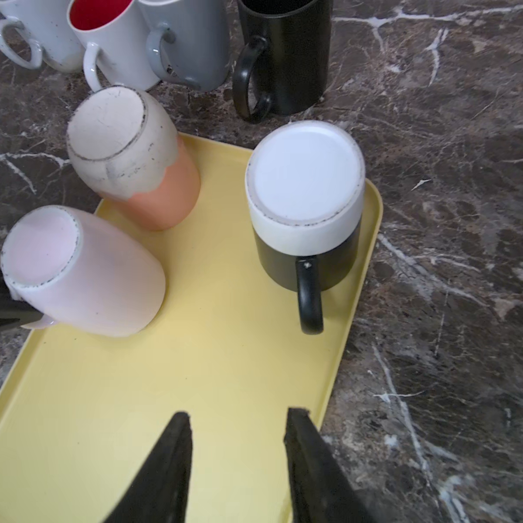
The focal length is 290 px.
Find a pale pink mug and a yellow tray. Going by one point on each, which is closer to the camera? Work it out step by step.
Pale pink mug: at (75, 267), depth ≈ 18.2 cm
Yellow tray: at (223, 360), depth ≈ 24.7 cm
Comparison: 18.2 < 24.7
Answer: pale pink mug
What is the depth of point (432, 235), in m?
0.245
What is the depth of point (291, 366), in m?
0.234
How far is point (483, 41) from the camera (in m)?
0.290
